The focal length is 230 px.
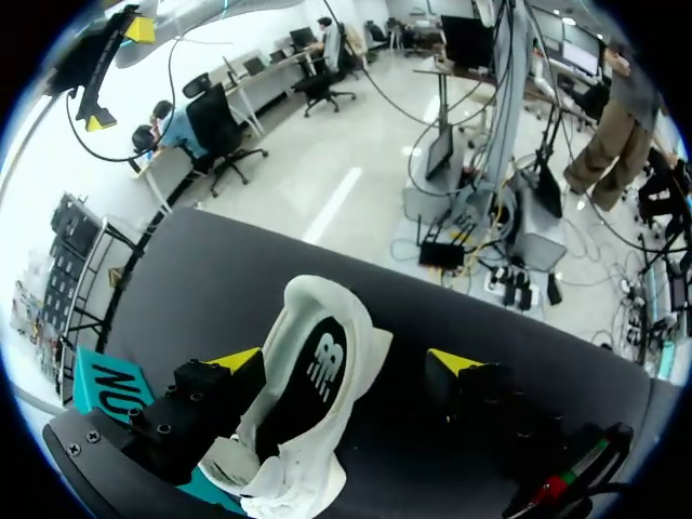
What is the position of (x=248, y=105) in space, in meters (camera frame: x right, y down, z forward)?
(-1.141, -1.851, 1.985)

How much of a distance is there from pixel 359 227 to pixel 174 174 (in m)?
2.440

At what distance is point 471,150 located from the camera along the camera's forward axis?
1354 millimetres

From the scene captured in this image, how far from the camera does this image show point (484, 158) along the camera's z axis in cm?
70.9

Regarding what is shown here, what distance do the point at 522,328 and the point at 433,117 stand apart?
7.316 feet

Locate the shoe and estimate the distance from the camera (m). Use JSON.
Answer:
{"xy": [315, 400], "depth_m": 0.187}

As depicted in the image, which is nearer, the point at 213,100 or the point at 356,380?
the point at 356,380

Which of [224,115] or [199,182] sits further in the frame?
[199,182]

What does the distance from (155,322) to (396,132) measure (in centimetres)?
202.7

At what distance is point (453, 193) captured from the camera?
812 mm

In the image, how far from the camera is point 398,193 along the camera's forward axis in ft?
4.393

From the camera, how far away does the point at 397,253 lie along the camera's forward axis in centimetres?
102.5

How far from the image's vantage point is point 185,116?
3.786 feet

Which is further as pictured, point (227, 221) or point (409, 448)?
point (227, 221)

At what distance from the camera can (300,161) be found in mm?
1778

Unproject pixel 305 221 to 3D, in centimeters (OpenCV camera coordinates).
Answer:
(-26.1, -28.0, 141.5)

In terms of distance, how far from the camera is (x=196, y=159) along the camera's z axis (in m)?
1.609

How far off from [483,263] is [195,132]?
213.1cm
